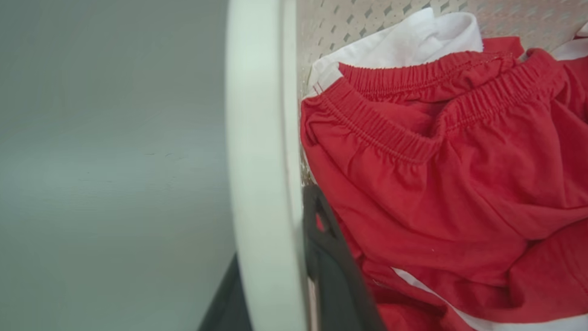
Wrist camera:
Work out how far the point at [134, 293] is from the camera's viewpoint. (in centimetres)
31.6 centimetres.
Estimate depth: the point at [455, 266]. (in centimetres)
15.2 centimetres.
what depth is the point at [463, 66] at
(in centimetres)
15.5 centimetres.
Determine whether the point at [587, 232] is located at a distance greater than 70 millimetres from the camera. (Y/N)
Y.
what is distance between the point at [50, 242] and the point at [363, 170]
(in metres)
0.379 metres.
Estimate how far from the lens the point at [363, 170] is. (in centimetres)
14.8 centimetres.
